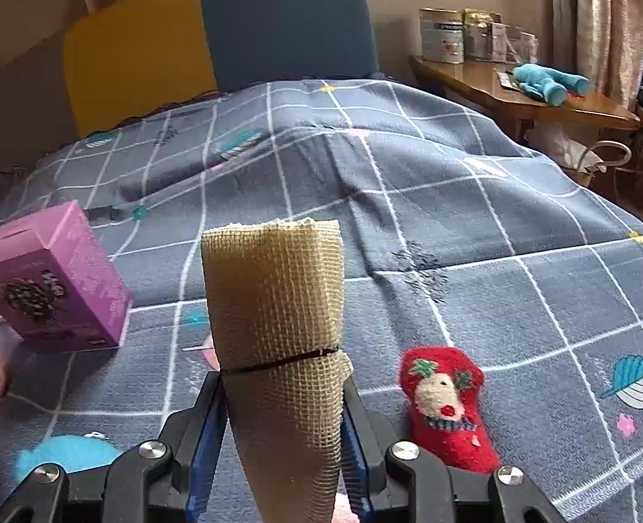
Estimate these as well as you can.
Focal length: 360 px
Looking at the surface at (295, 343) and the surface at (486, 288), the one further back is the surface at (486, 288).
The segment joining the surface at (85, 404) and the surface at (486, 288) has a length of 33.8 centimetres.
The camera depth at the surface at (461, 480) is 6.9 centimetres.
The distance between the lens and the surface at (561, 397) is 19.9 centimetres.
